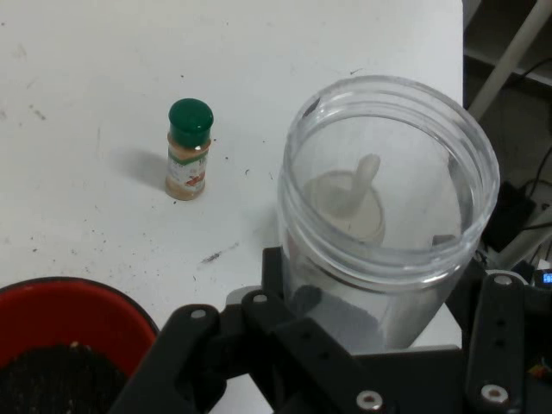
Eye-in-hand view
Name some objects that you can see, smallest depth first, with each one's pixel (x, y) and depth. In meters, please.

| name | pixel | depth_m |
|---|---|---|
| red bowl | [43, 311] | 0.372 |
| spice bottle | [191, 120] | 0.422 |

